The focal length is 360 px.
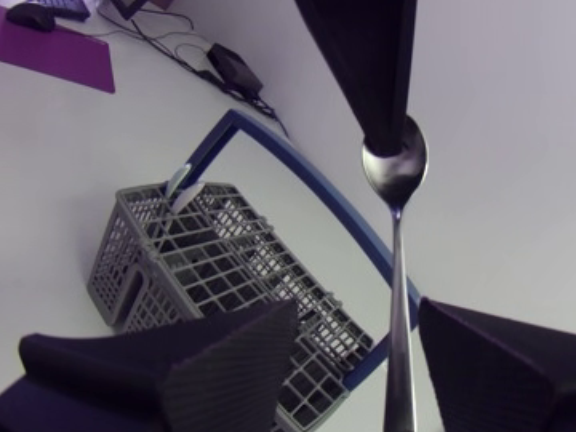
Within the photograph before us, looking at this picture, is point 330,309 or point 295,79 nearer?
point 330,309

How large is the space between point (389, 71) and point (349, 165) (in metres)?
0.805

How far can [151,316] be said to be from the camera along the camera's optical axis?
25.5 centimetres

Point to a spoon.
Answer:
[397, 263]

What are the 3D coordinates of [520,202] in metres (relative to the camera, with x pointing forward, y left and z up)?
(0.625, -0.465, 0.027)

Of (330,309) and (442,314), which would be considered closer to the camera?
(442,314)

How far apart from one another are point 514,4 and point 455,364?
92.2cm

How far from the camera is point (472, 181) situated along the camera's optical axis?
69.8 centimetres

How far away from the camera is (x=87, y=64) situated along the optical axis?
0.592 metres

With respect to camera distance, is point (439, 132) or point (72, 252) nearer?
point (72, 252)

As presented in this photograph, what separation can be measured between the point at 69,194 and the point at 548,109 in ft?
2.769

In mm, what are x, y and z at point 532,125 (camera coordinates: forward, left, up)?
(615, -498, 192)

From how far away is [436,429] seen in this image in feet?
1.449

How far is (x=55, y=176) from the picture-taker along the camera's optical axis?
373 mm

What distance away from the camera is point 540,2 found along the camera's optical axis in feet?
1.947

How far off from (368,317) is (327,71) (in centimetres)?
72.6

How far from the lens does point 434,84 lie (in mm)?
775

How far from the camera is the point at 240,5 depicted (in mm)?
1367
